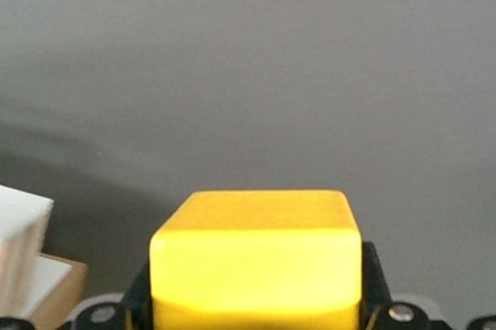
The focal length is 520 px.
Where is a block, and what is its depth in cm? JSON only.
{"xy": [255, 270], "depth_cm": 11.6}
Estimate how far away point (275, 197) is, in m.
0.15
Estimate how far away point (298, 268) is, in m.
0.12
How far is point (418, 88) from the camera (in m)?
0.53
